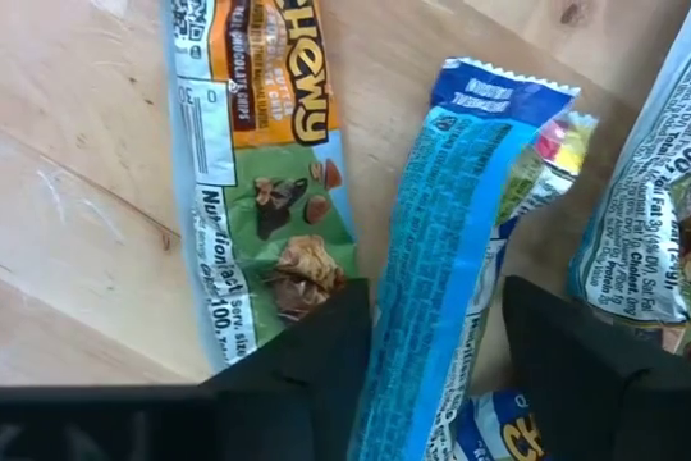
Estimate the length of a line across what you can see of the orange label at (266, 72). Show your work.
Actual size ≈ 2.4 cm
Opposite edges: (219, 81), (324, 61)
Size in the image = sqrt((324 - 219)^2 + (81 - 61)^2) = 107 px
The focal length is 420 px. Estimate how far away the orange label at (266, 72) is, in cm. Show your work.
Depth = focal length * actual size / size in the image = 420 * 2.4 / 107 = 9.4 cm
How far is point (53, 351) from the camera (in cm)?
13.5
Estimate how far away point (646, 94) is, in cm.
9.4
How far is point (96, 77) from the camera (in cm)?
10.8
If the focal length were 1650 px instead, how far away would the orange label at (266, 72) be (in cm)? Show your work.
Depth = focal length * actual size / size in the image = 1650 * 2.4 / 107 = 37.0 cm
